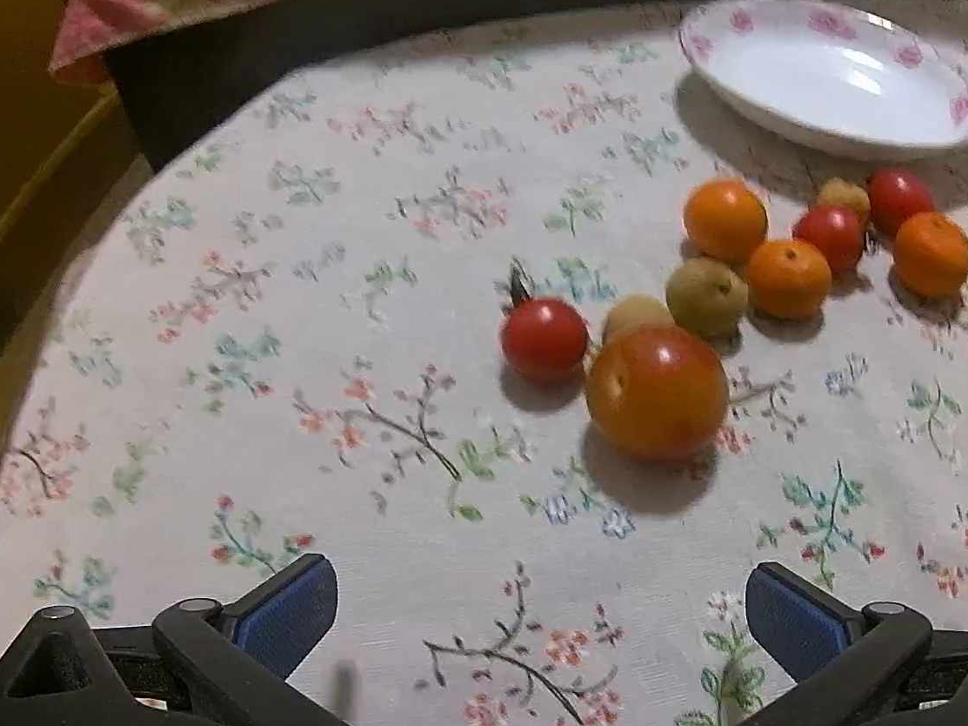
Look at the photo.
Picture this frame reflected across its horizontal center line. On which side of the small brownish-yellow fruit at (x=835, y=191), right or left, does the large orange-red tomato at (x=657, y=384) land?
=> left
If the large orange-red tomato at (x=657, y=384) tows the small brownish-yellow fruit at (x=835, y=191) behind it, which way is the pair heading in the image, left or right?
=> left
After turning the picture upside down, would the large orange-red tomato at (x=657, y=384) end up nearer the top edge than the small brownish-yellow fruit at (x=835, y=191)?
=> yes
If you slide a sheet of paper up over the printed photo from its bottom edge, which of the small brownish-yellow fruit at (x=835, y=191) or the large orange-red tomato at (x=657, y=384) gets hidden first?
=> the large orange-red tomato
